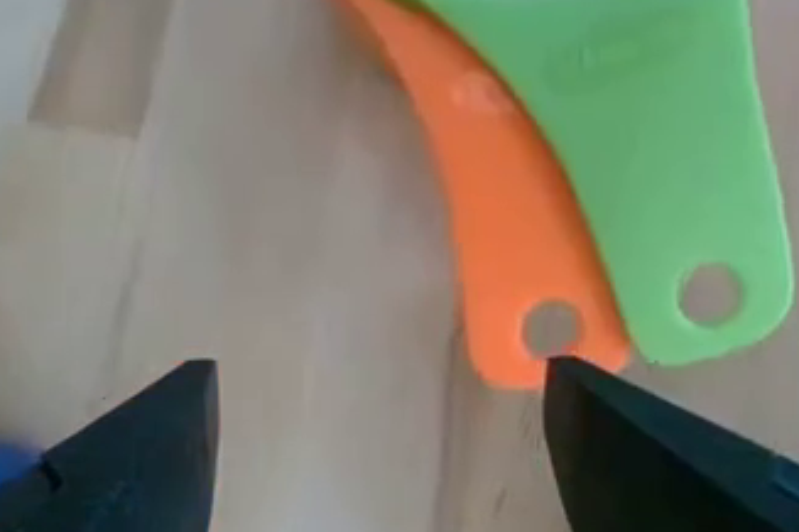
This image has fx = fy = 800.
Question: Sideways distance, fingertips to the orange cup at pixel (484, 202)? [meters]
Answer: right by 0.018 m

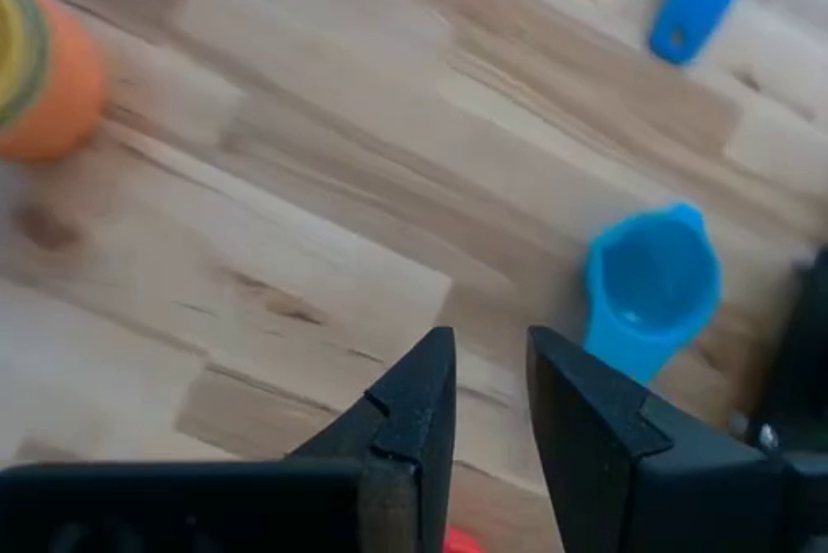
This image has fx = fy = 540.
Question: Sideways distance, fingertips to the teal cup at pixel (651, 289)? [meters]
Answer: right by 0.104 m

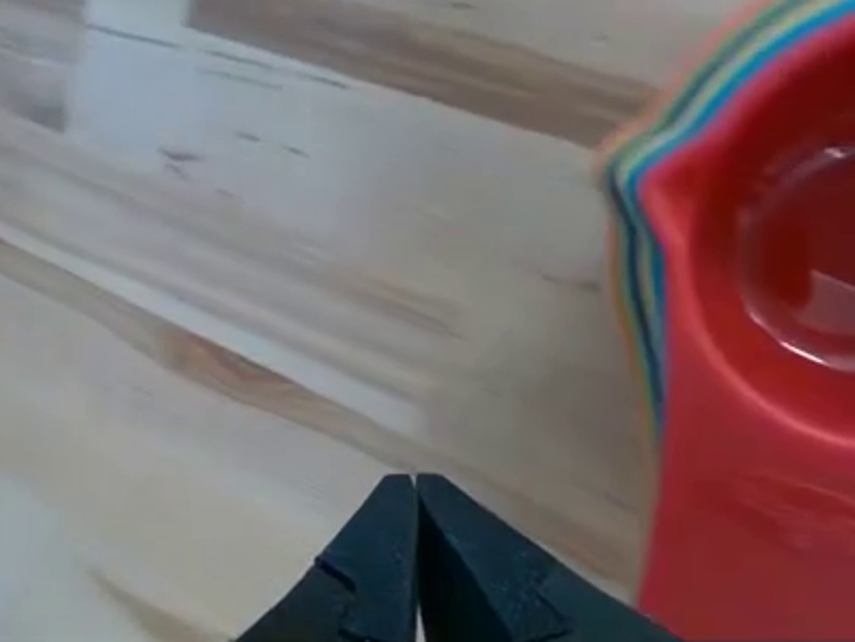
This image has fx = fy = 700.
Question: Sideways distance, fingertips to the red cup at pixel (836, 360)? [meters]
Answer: right by 0.074 m

